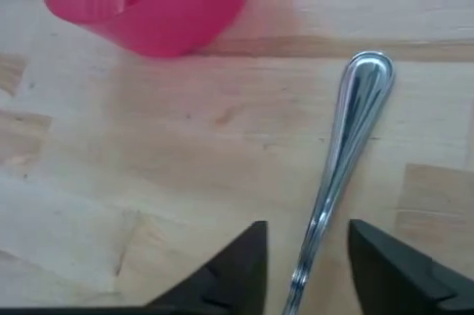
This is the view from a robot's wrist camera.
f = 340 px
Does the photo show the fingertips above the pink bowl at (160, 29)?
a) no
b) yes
a
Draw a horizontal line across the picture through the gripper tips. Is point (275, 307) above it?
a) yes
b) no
b
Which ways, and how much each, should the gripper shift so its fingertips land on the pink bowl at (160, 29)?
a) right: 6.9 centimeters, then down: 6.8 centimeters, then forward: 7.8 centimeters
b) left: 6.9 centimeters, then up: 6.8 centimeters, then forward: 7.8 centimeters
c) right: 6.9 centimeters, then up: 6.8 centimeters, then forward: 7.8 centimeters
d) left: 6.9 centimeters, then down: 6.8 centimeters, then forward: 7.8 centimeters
b
